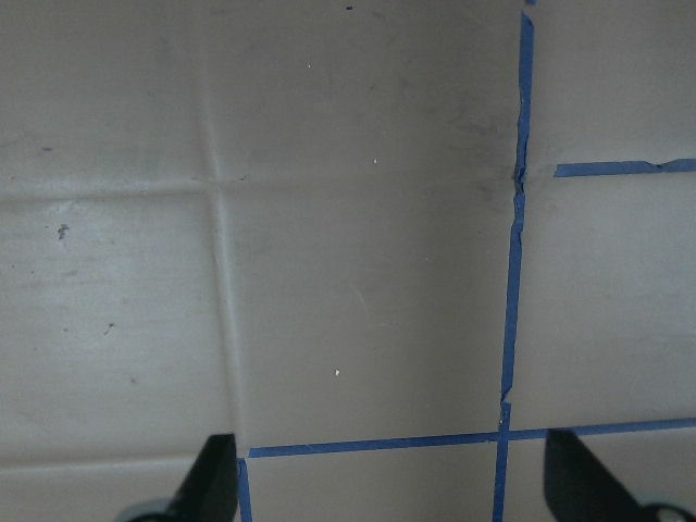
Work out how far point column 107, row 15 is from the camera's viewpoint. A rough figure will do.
35 cm.
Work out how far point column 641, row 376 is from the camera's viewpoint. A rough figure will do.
45 cm.
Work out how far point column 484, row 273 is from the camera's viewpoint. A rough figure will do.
42 cm.
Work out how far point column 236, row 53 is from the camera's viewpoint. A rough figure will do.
36 cm.
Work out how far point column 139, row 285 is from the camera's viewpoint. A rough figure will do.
40 cm.
